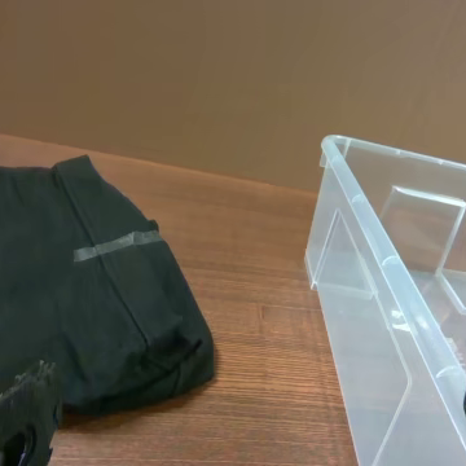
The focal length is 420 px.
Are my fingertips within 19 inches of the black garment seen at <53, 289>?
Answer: yes
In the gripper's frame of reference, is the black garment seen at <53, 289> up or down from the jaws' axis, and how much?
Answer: 3.4 inches down
